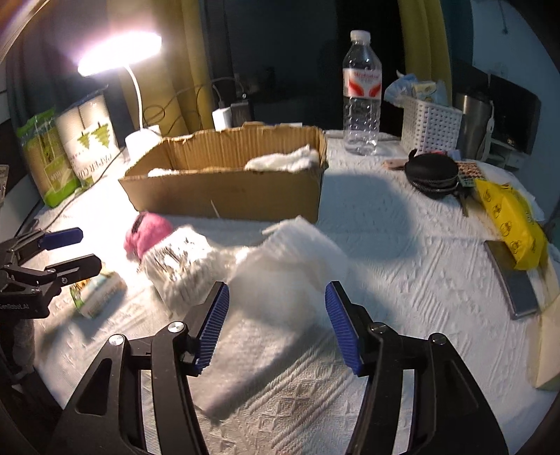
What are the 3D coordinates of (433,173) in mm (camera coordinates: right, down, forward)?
(200, -71, 217)

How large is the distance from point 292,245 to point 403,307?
4.12 inches

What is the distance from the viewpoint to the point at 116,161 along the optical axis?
0.411 m

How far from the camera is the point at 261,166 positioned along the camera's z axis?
199 mm

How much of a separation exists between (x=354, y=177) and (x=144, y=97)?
603 mm

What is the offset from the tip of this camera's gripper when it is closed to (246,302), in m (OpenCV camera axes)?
(-0.023, 0.017, 0.020)

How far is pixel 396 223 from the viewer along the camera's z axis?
0.695 ft

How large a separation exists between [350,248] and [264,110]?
2.492ft

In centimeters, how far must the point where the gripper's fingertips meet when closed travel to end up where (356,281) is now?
7.5

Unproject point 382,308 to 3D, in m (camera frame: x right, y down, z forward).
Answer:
(0.082, 0.062, 0.145)

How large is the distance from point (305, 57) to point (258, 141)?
633 mm

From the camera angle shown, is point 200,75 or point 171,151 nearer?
point 171,151

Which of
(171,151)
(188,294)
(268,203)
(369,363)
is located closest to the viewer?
(369,363)

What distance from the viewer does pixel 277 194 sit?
0.656 feet

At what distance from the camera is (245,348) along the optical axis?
12.9cm

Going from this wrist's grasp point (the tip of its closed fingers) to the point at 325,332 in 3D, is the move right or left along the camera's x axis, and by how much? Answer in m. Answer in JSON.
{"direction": "right", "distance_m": 0.033}

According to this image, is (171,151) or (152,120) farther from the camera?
(152,120)

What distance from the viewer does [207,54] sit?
46.2 cm

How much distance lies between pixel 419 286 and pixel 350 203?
0.423ft

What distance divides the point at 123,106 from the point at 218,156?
0.510 metres

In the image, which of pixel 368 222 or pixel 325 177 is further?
pixel 325 177

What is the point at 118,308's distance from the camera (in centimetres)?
15.9

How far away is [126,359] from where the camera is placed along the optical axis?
52 mm

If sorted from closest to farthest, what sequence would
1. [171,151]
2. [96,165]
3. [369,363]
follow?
[369,363] → [171,151] → [96,165]

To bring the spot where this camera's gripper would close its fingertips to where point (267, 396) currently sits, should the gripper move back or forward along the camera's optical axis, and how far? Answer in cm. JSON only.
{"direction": "back", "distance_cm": 2.2}

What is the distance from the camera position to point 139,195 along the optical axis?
0.238m

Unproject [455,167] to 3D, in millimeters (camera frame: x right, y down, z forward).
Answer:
(239, -82, 206)
